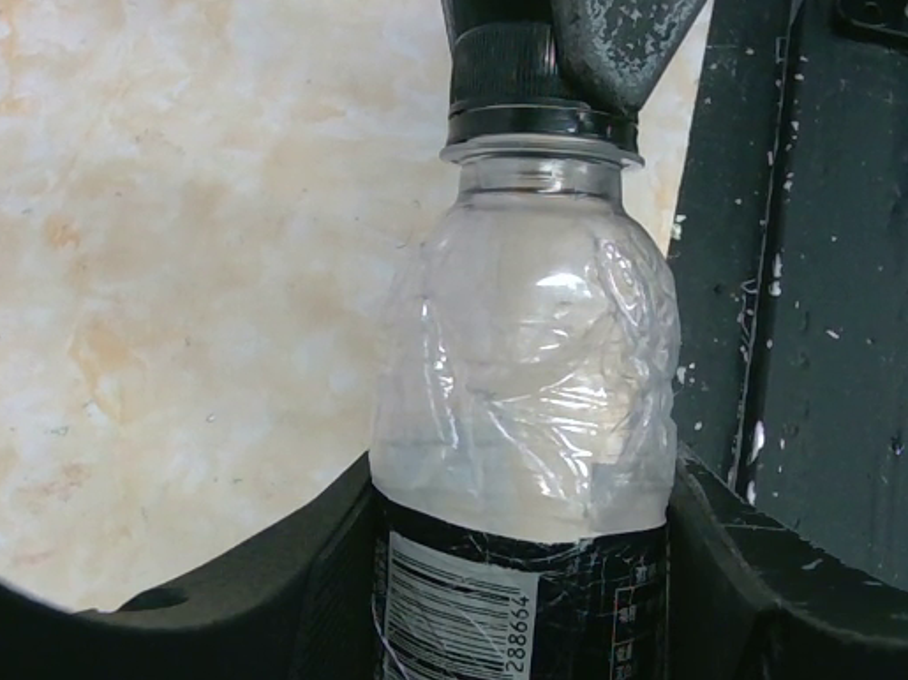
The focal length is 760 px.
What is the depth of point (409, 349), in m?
0.11
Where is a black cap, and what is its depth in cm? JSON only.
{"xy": [513, 96], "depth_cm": 10.8}
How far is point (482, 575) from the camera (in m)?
0.10
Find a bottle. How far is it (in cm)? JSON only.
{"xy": [524, 434], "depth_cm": 10.2}
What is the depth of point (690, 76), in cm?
31.2
